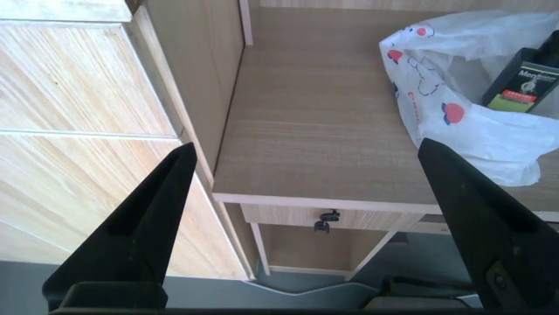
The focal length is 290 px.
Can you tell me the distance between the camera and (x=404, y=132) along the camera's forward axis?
0.45 meters

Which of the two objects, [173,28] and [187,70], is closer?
[173,28]

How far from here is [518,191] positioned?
1.307 ft

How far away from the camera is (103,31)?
19.7cm

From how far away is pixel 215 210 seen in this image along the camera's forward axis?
45.1 centimetres

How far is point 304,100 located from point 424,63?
0.22 meters

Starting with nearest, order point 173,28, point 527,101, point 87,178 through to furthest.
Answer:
point 173,28
point 87,178
point 527,101

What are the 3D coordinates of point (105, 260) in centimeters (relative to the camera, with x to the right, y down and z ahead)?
(-4.5, 2.5, 7.3)

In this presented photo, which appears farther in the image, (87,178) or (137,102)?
(87,178)

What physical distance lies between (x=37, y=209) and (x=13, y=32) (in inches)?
15.81

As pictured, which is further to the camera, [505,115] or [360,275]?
[360,275]

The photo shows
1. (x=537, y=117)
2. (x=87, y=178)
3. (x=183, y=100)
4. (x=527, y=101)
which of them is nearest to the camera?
(x=183, y=100)

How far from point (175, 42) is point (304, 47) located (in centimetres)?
35.5

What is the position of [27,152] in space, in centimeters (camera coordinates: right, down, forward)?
(-30.0, -1.3, 33.2)

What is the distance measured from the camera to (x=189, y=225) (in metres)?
0.51

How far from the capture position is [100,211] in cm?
46.8

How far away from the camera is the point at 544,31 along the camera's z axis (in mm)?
439

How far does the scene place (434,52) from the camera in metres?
0.52

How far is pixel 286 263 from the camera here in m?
0.90

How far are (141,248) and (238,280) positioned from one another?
3.256 feet

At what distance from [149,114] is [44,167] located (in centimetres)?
20.7

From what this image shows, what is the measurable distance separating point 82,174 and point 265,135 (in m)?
0.26

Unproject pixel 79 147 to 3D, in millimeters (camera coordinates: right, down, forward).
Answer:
(-228, -18, 318)
